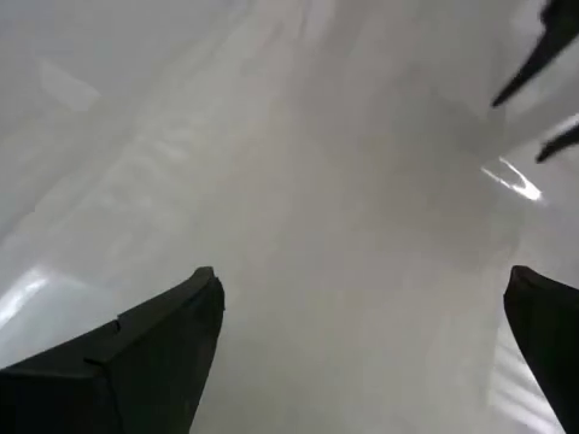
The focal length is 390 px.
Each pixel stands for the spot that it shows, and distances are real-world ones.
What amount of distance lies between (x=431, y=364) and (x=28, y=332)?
0.173 meters

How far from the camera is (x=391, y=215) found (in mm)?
217

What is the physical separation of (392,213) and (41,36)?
0.186 m

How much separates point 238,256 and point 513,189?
8.12 inches

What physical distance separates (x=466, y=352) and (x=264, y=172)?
145 mm

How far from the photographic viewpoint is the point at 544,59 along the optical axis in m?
0.223

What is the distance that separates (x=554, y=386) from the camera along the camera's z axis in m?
0.080

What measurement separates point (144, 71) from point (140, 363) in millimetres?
161

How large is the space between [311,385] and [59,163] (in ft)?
0.454

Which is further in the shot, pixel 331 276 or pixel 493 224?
pixel 493 224

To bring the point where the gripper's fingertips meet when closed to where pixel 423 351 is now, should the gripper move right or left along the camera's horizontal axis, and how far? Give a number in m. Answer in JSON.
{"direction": "right", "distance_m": 0.048}

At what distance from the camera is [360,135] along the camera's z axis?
22.9 cm

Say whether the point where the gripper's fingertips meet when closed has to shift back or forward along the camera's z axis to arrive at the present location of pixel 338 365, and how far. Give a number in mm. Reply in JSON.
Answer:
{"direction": "forward", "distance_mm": 68}

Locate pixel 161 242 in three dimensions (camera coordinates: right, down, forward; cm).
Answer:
(-5.3, 1.1, 16.8)

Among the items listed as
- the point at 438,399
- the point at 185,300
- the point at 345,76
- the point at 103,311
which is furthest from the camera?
the point at 345,76

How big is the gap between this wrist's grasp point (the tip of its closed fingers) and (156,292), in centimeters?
9.1

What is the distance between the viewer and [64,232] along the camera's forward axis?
15.7 cm

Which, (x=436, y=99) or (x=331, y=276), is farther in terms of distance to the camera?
(x=436, y=99)

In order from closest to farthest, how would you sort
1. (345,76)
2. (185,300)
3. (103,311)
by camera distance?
(185,300) → (103,311) → (345,76)

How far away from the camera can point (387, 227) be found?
21.3 centimetres

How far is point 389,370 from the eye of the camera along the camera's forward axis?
0.183m

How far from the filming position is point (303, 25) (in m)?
0.243

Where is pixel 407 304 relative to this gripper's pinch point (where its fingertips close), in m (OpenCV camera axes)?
(0.041, 0.026, 0.092)

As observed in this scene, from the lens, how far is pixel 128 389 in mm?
66

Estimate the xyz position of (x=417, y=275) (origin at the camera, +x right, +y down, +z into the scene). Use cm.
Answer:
(7.1, 3.2, 21.0)

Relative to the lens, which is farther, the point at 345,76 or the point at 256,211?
the point at 345,76

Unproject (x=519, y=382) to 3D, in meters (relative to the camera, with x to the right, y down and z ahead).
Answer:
(0.131, 0.095, 0.209)
